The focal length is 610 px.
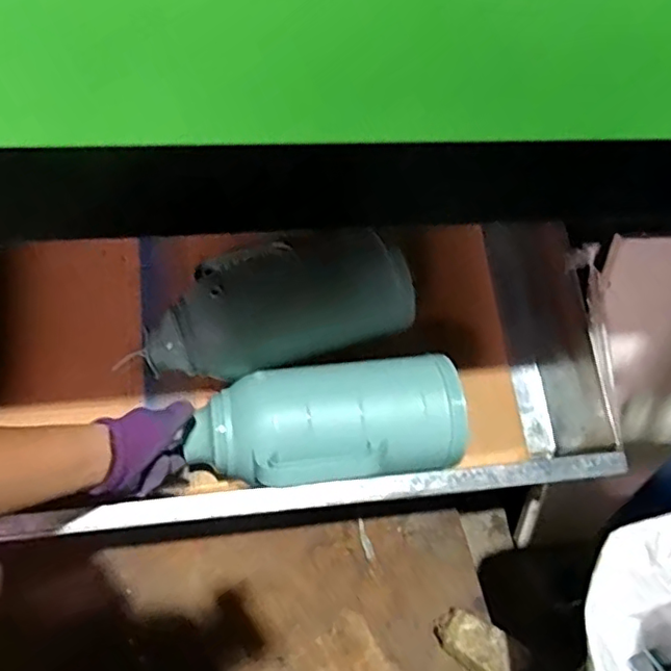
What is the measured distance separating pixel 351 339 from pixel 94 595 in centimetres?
51.6

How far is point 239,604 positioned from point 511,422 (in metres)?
0.487

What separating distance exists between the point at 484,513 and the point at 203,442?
25.51 inches

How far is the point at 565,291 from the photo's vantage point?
0.939m

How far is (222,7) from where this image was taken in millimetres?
424

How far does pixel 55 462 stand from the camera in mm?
515

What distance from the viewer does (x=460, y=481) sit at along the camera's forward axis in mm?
743

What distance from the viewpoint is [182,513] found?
2.209 ft

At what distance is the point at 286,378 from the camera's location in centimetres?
78.5

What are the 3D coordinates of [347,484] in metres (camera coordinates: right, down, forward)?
(0.015, 0.173, 0.713)

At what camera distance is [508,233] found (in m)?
0.934

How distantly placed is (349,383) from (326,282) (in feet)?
0.444

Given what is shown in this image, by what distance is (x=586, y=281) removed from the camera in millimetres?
826

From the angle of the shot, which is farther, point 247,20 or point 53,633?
point 53,633

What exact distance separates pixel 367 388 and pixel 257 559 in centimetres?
33.8

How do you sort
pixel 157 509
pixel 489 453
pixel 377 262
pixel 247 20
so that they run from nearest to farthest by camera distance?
pixel 247 20 → pixel 157 509 → pixel 377 262 → pixel 489 453

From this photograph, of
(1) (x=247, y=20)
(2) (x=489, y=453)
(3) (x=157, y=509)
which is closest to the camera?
(1) (x=247, y=20)

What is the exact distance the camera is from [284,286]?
805mm

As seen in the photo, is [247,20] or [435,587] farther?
[435,587]

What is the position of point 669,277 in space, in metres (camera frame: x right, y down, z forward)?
(0.453, -0.079, 0.834)

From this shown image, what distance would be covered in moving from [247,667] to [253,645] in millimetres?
28

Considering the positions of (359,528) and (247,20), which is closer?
(247,20)

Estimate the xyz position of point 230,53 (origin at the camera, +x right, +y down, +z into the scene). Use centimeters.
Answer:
(-7.8, -20.8, 45.3)
